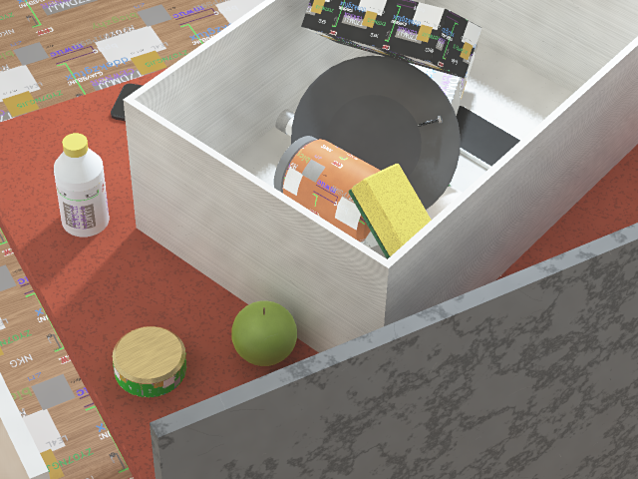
Q1. What is the distance between the camera and the plate at pixel (x=385, y=120)? Use a full sentence.
A1. The range from the camera to the plate at pixel (x=385, y=120) is 6.2 ft.

Q2. Tell me the distance from the viewpoint to the box at pixel (x=398, y=31). Use a full sentence.
A2. From the lens, the box at pixel (x=398, y=31) is about 5.9 ft away.

Q3. Estimate how far the jar at pixel (x=325, y=184) lies from the bottle at pixel (x=81, y=188) in the physical scene. Use a full sentence.
A3. The actual distance between the bottle at pixel (x=81, y=188) and the jar at pixel (x=325, y=184) is close to 1.1 ft.

Q4. Checking: how far is the bottle at pixel (x=81, y=188) from my camera right now? Use a full sentence.
A4. In this image, the depth of the bottle at pixel (x=81, y=188) is roughly 6.0 ft.

Q5. How far does the jar at pixel (x=325, y=184) lie from the point of view of this shot? Use a full sentence.
A5. The estimated depth of the jar at pixel (x=325, y=184) from the camera is 5.7 ft.

Q6. Work out how far the box at pixel (x=398, y=31) is from the plate at pixel (x=385, y=120). Use a full sentence.
A6. The plate at pixel (x=385, y=120) lies at a distance from the box at pixel (x=398, y=31) of about 0.4 ft.

Q7. Could you tell me how far apart pixel (x=388, y=404) and pixel (x=523, y=205) really are? Use a full sentence.
A7. A straight line from pixel (x=388, y=404) to pixel (x=523, y=205) would be 1.1 ft long.

